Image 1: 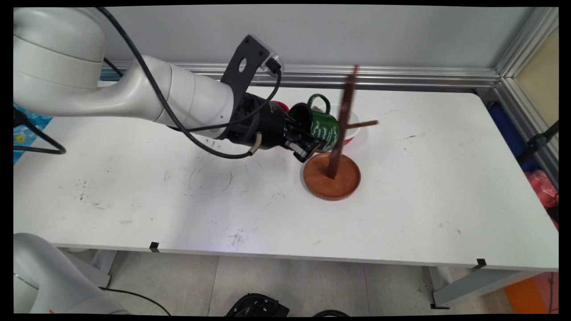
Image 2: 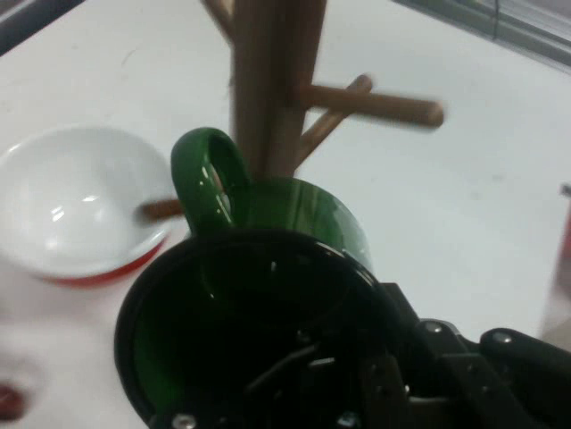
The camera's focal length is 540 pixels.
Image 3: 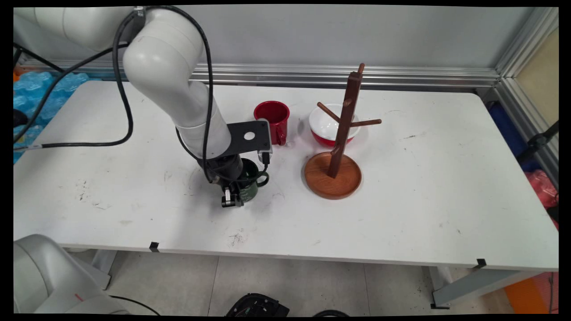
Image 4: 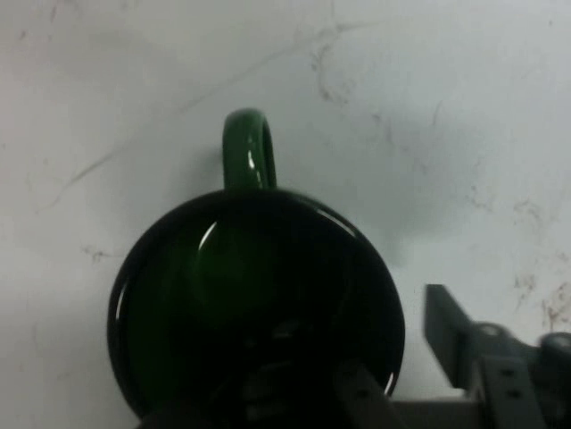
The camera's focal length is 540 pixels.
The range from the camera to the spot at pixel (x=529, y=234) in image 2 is 20.5 in.
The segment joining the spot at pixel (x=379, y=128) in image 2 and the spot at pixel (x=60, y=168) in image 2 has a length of 12.7 in.
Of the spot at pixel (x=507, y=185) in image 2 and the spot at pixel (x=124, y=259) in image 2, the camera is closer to the spot at pixel (x=124, y=259) in image 2.
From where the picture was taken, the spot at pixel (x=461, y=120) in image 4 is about 8.7 in away.
